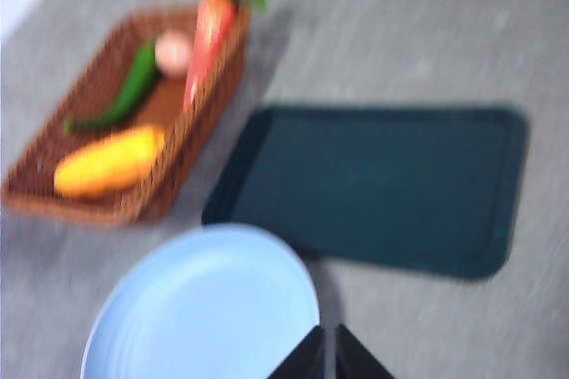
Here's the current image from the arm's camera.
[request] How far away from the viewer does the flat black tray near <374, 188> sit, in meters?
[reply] 0.378 m.
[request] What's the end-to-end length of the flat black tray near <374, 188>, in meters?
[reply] 0.266 m.
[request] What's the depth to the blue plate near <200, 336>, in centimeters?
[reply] 36.4 cm.
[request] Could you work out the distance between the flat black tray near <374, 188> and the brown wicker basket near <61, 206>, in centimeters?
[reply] 27.7 cm.
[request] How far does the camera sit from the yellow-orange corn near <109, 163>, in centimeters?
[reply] 43.6 cm.
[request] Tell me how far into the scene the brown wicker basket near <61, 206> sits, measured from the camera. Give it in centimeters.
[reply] 40.1 cm.
